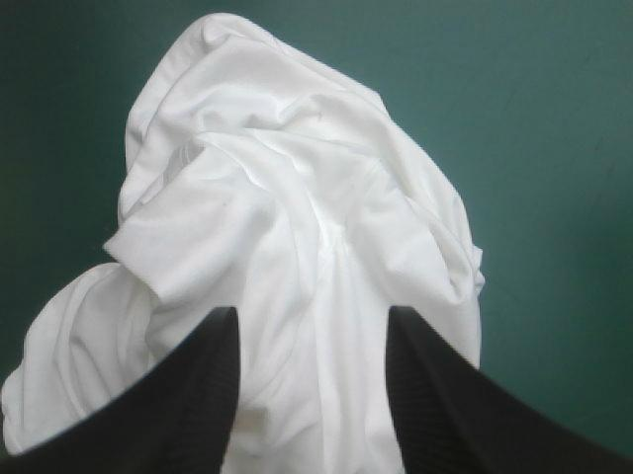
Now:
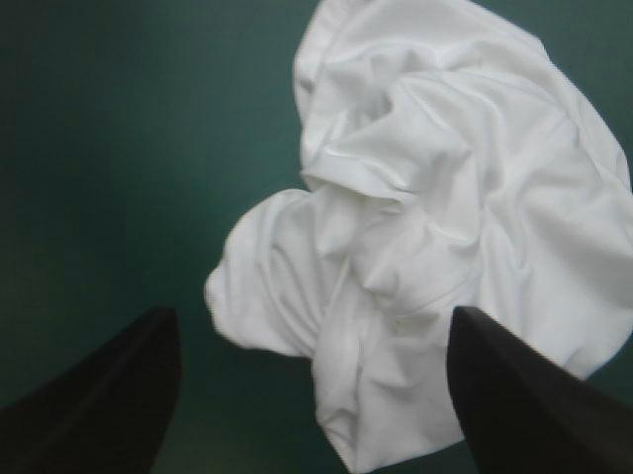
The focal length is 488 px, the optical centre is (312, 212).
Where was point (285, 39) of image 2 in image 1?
out of view
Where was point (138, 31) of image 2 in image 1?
out of view
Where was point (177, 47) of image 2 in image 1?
out of view
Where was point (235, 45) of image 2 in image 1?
out of view
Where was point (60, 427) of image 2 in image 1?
on the gripper
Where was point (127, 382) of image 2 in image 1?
on the gripper
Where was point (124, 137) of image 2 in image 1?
out of view
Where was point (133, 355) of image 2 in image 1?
on the gripper
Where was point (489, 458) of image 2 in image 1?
on the gripper
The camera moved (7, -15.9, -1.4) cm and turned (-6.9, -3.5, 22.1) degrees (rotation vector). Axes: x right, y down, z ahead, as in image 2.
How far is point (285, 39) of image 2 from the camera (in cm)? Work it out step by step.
Same point in image 1: out of view, so can't triangulate
Depth ≈ 34.3 cm
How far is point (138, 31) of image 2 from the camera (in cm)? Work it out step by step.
Same point in image 1: out of view, so can't triangulate
Depth ≈ 35.3 cm
